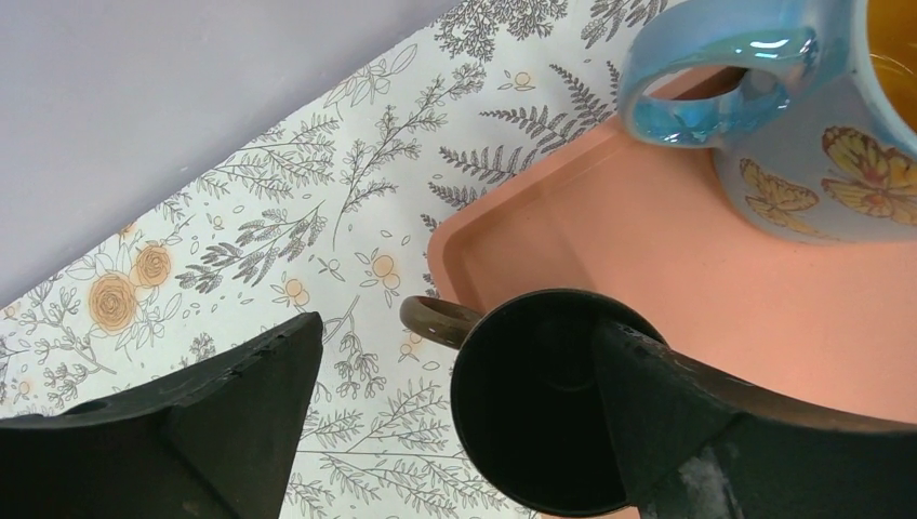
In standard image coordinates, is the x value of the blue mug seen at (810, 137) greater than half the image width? Yes.
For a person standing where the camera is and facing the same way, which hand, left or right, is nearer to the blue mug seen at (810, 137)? Right.
